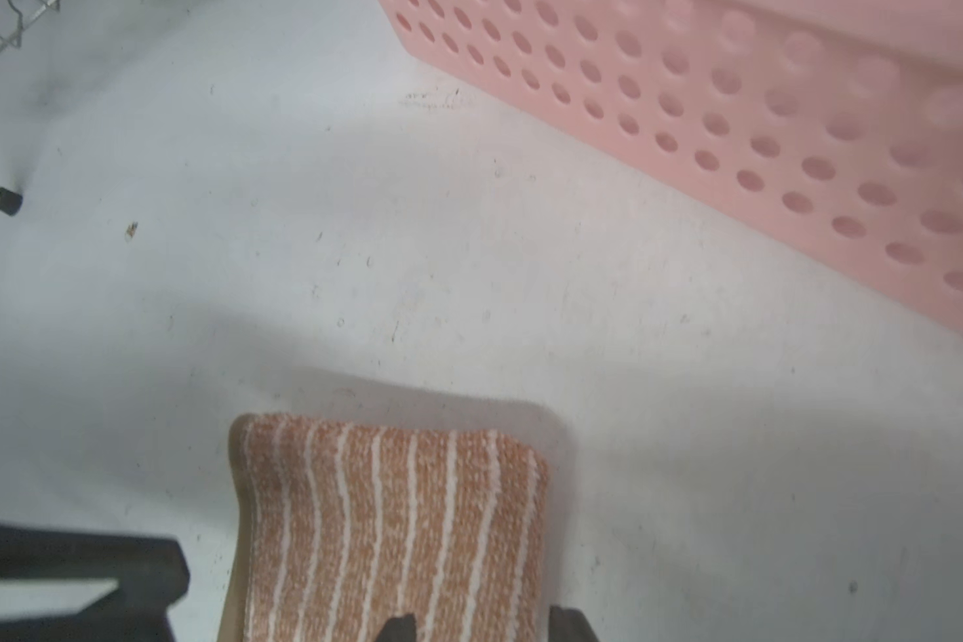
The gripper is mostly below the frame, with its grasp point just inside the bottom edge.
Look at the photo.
Q1. Tell me the sideways offset of the pink basket seen at (741, 103) relative to the end effector.
A1. 0.073 meters to the right

Q2. How far is the cloth seen at (388, 532) displaced sideways from the gripper fingers?
A2. 0.020 meters to the left

Q3. How far must you still advance to be level with the cloth seen at (388, 532)?
A3. ~0.058 meters

Q4. how far forward along the tool axis is the pink basket seen at (741, 103) relative to the finger tips
A4. ~0.066 meters

